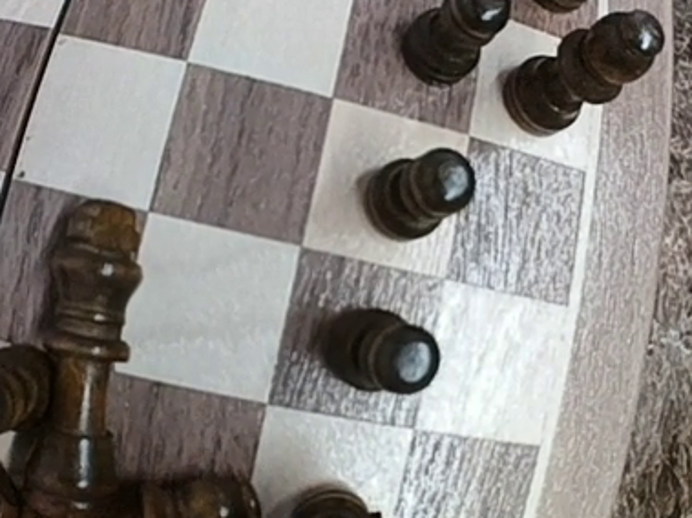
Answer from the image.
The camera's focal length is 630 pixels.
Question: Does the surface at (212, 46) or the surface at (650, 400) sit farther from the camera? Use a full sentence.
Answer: Comparing the surface at (650, 400) and the surface at (212, 46), the more distant object is the surface at (650, 400).

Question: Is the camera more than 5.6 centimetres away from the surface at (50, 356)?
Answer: yes

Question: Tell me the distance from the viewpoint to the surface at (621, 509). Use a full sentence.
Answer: The distance from the camera to the surface at (621, 509) is 16 centimetres.

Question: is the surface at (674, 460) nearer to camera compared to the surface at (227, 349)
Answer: no

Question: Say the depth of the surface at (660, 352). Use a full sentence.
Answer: The surface at (660, 352) lies at roughly 16 centimetres from the camera.

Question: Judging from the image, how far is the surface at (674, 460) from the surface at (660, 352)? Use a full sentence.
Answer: The distance from the surface at (674, 460) to the surface at (660, 352) is 3 centimetres.

